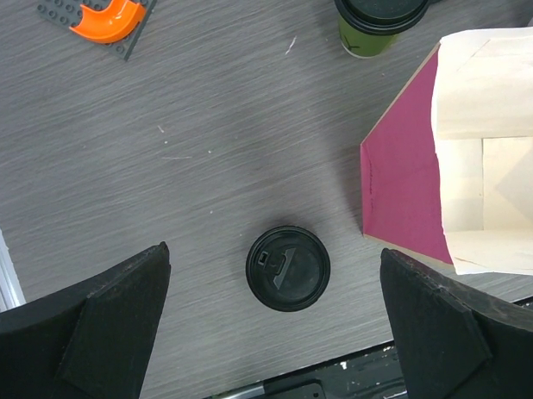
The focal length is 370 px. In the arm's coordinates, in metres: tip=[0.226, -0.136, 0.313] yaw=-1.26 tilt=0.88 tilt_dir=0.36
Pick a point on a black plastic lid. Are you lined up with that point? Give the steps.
Black plastic lid: pixel (383, 17)
Where the gripper would land if lowered straight down: (290, 227)
Offset right in the picture ≈ 0.082 m
Offset up in the picture ≈ 0.187 m
Picture right, in the arm's axes = (cos(yaw), sin(yaw)) = (cos(-1.26), sin(-1.26)) = (0.306, -0.952)
Picture up, in the arm's axes = (-sin(yaw), cos(yaw)) = (0.952, 0.306)
Move = offset right * picture right + offset up * picture up = 0.082 * (0.306, -0.952) + 0.187 * (0.952, 0.306) = (0.203, -0.021) m
New position = tip + move = (0.226, -0.136) + (0.203, -0.021) = (0.429, -0.157) m
Distance to move = sqrt(0.203^2 + (-0.021)^2) = 0.204 m
Lined up (within 0.02 m)? 0.204 >= 0.02, so no
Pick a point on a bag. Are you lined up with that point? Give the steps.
Bag: pixel (504, 142)
Where the gripper would land if lowered straight down: (290, 227)
Offset right in the picture ≈ 0.248 m
Offset up in the picture ≈ 0.100 m
Picture right, in the arm's axes = (cos(yaw), sin(yaw)) = (cos(-1.26), sin(-1.26)) = (0.306, -0.952)
Picture up, in the arm's axes = (-sin(yaw), cos(yaw)) = (0.952, 0.306)
Move = offset right * picture right + offset up * picture up = 0.248 * (0.306, -0.952) + 0.100 * (0.952, 0.306) = (0.171, -0.205) m
New position = tip + move = (0.226, -0.136) + (0.171, -0.205) = (0.397, -0.341) m
Distance to move = sqrt(0.171^2 + (-0.205)^2) = 0.267 m
Lined up (within 0.02 m)? 0.267 >= 0.02, so no
